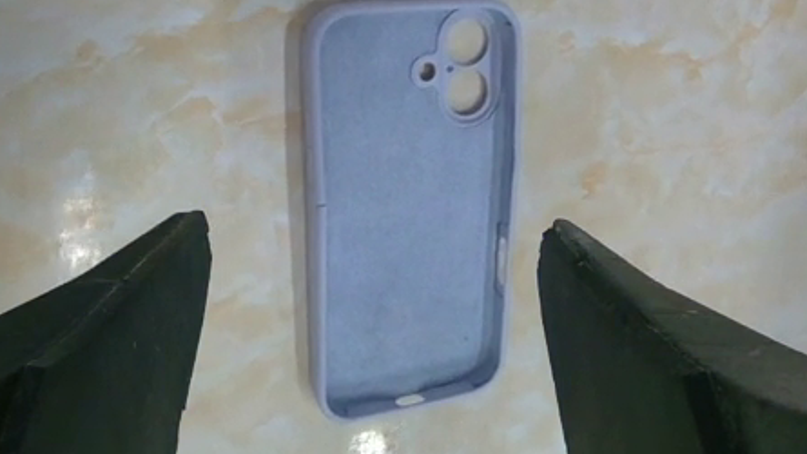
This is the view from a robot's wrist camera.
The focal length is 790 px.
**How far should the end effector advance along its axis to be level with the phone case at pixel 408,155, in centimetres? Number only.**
9.2

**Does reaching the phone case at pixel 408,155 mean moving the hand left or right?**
right

